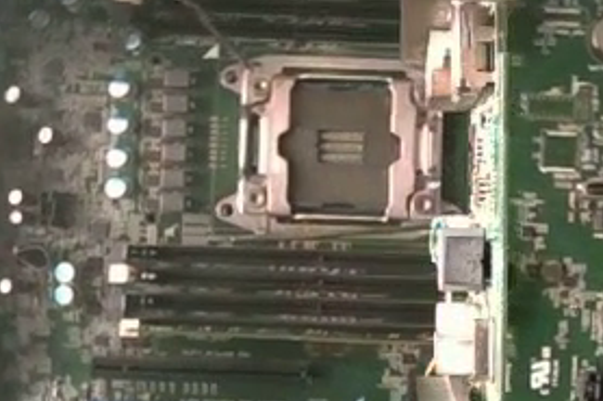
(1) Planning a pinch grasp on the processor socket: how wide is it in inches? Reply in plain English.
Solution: The real width of the processor socket is roughly 3.3 inches.
